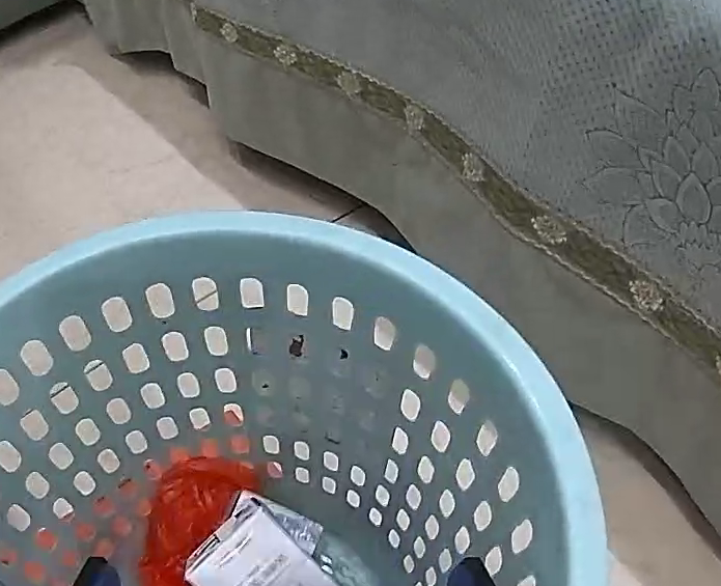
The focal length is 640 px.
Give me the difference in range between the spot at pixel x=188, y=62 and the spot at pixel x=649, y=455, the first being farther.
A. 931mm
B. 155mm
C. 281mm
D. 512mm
C
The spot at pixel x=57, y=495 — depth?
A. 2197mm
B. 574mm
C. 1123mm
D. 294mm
D
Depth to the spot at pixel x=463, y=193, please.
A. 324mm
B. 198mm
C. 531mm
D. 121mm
C
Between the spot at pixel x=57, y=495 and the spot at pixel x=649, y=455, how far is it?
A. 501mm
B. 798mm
A
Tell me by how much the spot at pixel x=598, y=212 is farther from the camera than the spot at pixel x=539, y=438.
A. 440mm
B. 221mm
B
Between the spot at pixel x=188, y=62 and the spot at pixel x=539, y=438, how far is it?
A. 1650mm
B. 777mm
B
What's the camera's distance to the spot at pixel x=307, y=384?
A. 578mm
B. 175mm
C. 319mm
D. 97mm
C
